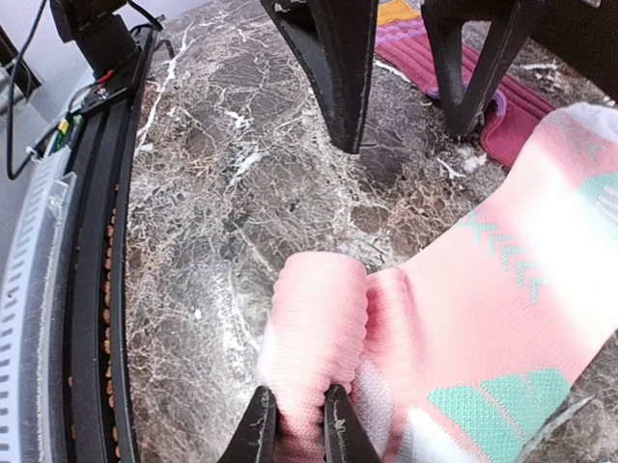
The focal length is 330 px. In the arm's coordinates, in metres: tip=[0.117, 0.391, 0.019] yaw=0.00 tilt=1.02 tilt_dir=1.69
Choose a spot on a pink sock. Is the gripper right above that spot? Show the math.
Pink sock: at (468, 340)
Spot straight below the gripper: (312, 402)
Offset right in the picture ≈ 0.056 m
Offset up in the picture ≈ 0.015 m
Picture right, in the arm's axes = (cos(yaw), sin(yaw)) = (cos(0.00), sin(0.00)) = (1.000, 0.000)
Picture up, in the arm's axes = (-sin(yaw), cos(yaw)) = (0.000, 1.000)
Move = offset right × picture right + offset up × picture up = 0.056 × (1.000, 0.000) + 0.015 × (0.000, 1.000) = (0.056, 0.015) m
Goal = tip + move = (0.117, 0.391) + (0.056, 0.015) = (0.173, 0.406) m
Distance to move = √(0.056² + 0.015²) = 0.058 m
Lined up (within 0.02 m)? 0.058 ≥ 0.02, so no
